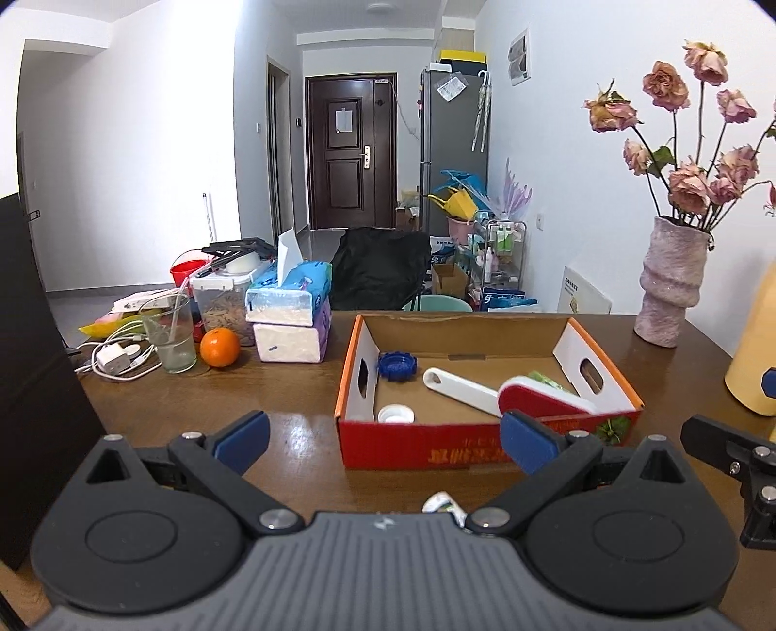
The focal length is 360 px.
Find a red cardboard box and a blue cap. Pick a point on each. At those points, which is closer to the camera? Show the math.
Red cardboard box: pixel (437, 449), depth ~ 33.5 cm
Blue cap: pixel (398, 365), depth ~ 50.0 cm
Comparison: 33.5 < 50.0
Closer to the camera: red cardboard box
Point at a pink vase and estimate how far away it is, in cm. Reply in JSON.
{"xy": [672, 282], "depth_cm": 50.3}
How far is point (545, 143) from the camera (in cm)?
164.2
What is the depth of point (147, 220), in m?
2.526
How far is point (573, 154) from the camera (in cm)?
136.0
